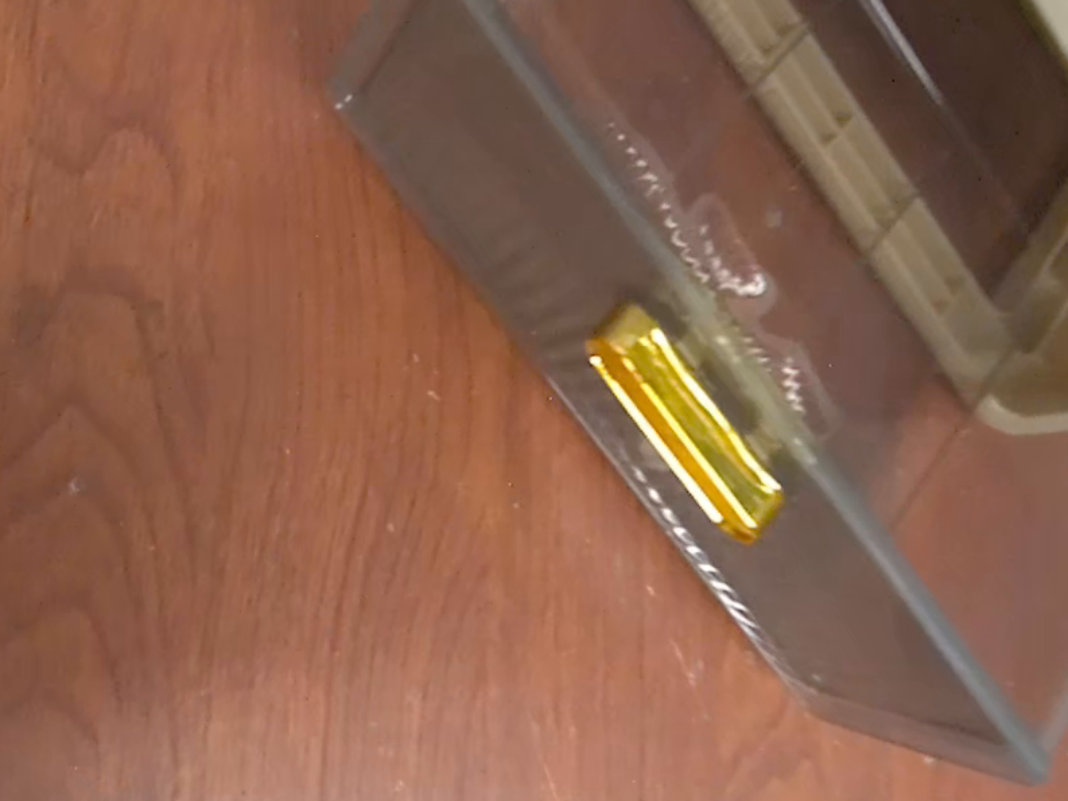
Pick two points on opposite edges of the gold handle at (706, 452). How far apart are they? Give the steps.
Physical span: about 4.6 cm
Opposite edges: (607, 321), (763, 527)
Span in pixels = sqrt((763 - 607)^2 + (527 - 321)^2) = 258 px
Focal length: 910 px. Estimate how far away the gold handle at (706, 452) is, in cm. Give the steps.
Depth = focal length * physical span / span in pixels = 910 * 4.6 / 258 = 16.2 cm
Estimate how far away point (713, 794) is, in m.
0.223
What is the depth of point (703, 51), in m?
0.252
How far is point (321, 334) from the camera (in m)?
0.198
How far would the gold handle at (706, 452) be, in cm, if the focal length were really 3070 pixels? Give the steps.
Depth = focal length * physical span / span in pixels = 3070 * 4.6 / 258 = 54.7 cm
